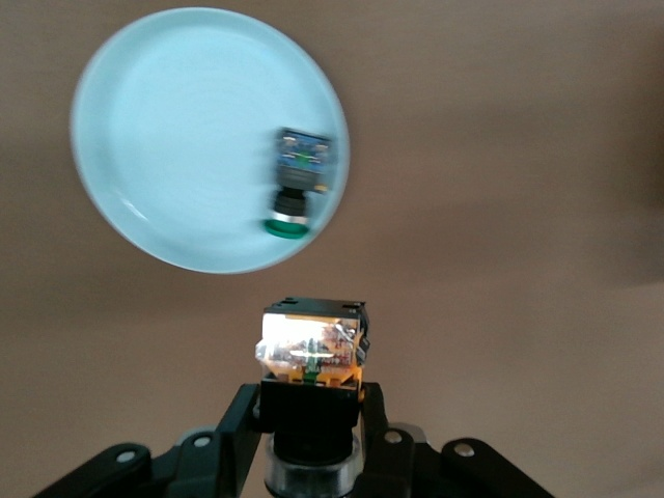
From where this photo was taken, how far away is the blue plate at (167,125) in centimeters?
28.5 cm

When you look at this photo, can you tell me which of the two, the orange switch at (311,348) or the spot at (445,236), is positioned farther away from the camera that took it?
The spot at (445,236)

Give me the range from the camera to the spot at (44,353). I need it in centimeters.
34.3 cm

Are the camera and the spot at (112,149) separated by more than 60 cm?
No

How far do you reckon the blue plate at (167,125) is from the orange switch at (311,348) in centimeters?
22.2 cm

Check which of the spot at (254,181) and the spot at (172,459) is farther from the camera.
The spot at (254,181)

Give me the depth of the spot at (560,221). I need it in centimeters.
37.5 cm

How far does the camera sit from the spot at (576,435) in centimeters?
51.0 cm

